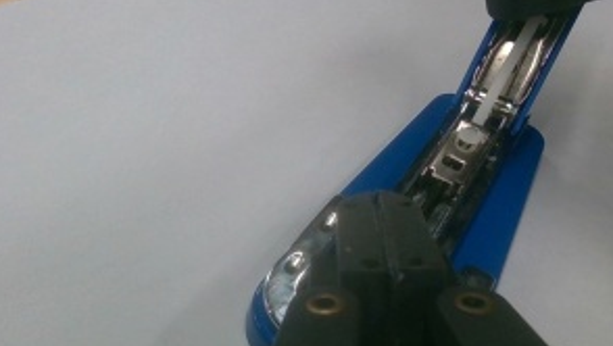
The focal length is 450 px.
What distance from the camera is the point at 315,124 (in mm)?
191

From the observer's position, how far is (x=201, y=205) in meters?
0.156

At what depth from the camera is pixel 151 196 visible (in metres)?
0.157

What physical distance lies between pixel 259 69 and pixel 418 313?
0.167 m

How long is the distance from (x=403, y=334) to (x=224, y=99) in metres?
0.149

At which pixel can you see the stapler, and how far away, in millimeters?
(470,151), 132 millimeters

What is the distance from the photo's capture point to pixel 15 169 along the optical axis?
16.3 cm

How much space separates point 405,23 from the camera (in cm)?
25.8

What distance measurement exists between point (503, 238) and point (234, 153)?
10.1cm

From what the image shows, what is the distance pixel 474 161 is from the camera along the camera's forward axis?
130mm

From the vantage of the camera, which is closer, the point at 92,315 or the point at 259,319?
the point at 259,319

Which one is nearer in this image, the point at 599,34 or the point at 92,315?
the point at 92,315

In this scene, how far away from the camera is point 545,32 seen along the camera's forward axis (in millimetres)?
154

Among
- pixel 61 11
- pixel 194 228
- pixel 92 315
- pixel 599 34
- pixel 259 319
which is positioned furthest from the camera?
pixel 599 34

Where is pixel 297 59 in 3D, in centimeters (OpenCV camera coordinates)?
(-0.4, -5.5, 22.4)

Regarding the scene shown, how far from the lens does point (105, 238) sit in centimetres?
14.4

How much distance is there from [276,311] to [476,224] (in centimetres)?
6.5

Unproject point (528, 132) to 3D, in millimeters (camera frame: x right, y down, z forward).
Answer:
(86, -16, 173)
